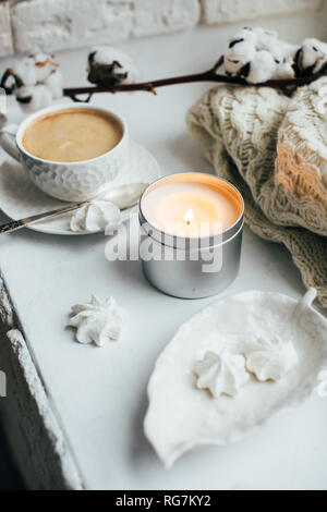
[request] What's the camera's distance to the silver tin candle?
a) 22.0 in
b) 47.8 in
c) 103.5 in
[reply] a
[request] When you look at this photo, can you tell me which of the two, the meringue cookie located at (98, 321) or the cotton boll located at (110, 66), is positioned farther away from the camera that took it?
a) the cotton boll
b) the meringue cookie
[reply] a
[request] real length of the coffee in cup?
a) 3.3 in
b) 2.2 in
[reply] a
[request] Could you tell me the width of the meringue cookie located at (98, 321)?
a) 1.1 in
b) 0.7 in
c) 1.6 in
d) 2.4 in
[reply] c
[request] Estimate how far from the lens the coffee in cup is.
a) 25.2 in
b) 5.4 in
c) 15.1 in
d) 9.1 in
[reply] a
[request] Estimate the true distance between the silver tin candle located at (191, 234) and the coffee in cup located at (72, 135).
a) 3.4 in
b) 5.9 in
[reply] b
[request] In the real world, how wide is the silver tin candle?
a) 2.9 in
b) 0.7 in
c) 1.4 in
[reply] a
